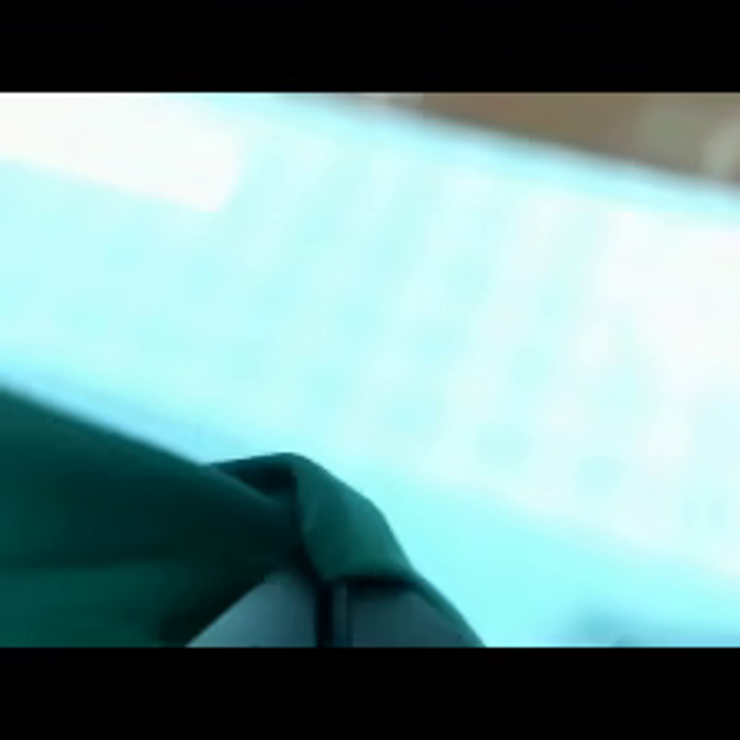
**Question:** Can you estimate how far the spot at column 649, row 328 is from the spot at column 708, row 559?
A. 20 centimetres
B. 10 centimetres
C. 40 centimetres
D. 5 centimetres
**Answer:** A

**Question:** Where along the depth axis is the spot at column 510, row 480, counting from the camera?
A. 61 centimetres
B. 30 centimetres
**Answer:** A

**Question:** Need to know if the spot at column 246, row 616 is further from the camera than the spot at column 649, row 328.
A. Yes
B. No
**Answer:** B

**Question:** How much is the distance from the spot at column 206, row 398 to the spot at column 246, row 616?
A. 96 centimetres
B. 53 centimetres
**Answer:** B

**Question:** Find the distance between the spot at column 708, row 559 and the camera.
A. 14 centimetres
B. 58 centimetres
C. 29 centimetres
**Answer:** B

